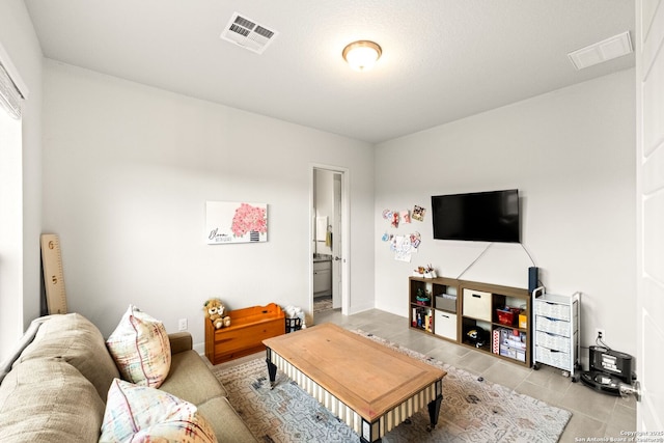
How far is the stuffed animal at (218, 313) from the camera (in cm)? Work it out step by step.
Edges: (210, 299), (222, 328)
Actual size ≈ 33.5 cm
Size in the image = √((222 - 210)² + (328 - 299)²) = 31 px
Focal length ≈ 290 px
Distance from the camera = focal length × actual size / size in the image = 290 × 33.5 / 31 = 313.4 cm
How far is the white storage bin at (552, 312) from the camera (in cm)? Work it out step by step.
Edges: (534, 307), (570, 314)
Actual size ≈ 34.1 cm
Size in the image = √((570 - 534)² + (314 - 307)²) = 37 px
Distance from the camera = focal length × actual size / size in the image = 290 × 34.1 / 37 = 267.3 cm
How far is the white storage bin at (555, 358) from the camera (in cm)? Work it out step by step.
Edges: (534, 354), (572, 362)
Actual size ≈ 35.9 cm
Size in the image = √((572 - 534)² + (362 - 354)²) = 39 px
Distance from the camera = focal length × actual size / size in the image = 290 × 35.9 / 39 = 266.9 cm
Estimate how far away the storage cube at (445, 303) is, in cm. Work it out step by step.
Edges: (435, 303), (456, 303)
Actual size ≈ 26.0 cm
Size in the image = 456 - 435 = 21 px
Distance from the camera = focal length × actual size / size in the image = 290 × 26.0 / 21 = 359.0 cm
